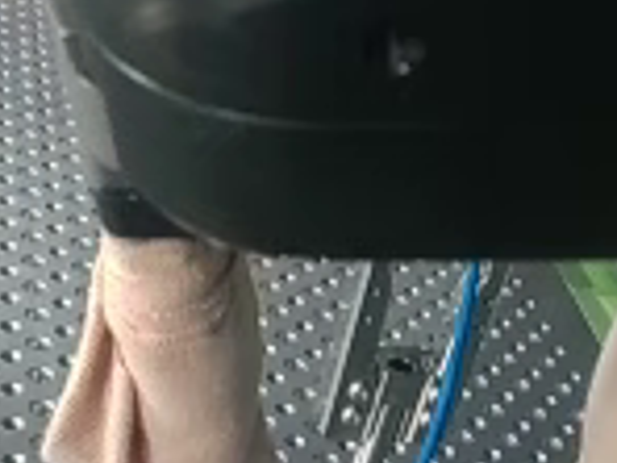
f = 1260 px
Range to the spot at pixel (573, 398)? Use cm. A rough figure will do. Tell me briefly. Around 53 centimetres.
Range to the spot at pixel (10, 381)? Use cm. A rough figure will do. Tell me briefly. Around 45 centimetres.
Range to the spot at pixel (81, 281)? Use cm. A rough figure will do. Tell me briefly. Around 52 centimetres.
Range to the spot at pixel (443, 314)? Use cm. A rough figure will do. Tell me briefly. Around 57 centimetres.
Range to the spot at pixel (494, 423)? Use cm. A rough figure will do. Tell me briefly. Around 50 centimetres.
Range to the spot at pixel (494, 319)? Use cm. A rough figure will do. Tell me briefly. Around 58 centimetres.
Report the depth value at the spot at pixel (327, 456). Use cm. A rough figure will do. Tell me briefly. Maybe 45 centimetres.
